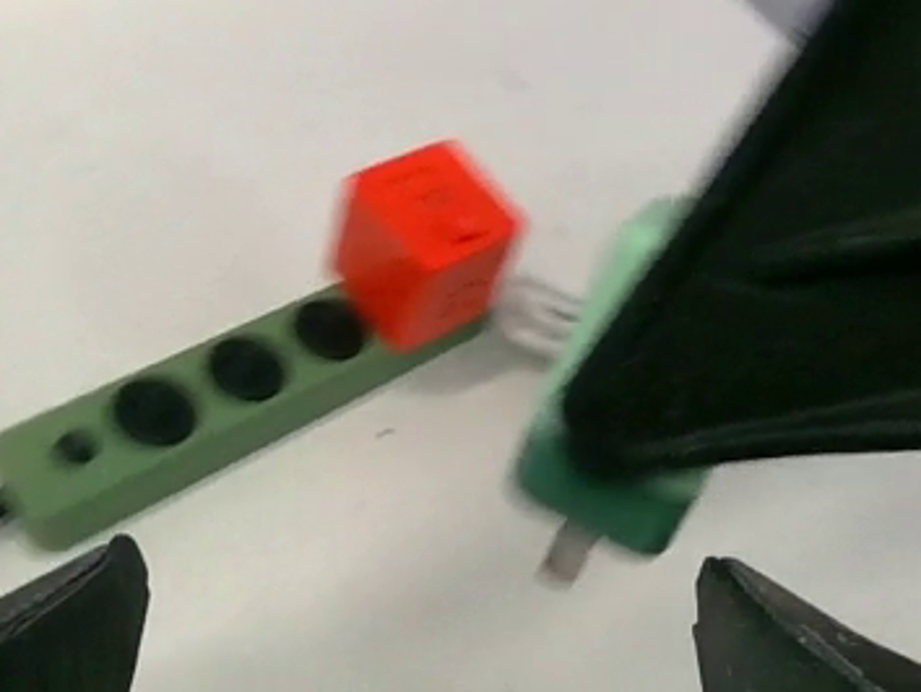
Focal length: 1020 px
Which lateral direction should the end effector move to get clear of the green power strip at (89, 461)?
Right
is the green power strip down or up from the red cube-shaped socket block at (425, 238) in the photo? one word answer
Down
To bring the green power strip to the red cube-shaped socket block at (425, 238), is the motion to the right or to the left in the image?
Right
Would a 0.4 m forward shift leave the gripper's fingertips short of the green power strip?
No
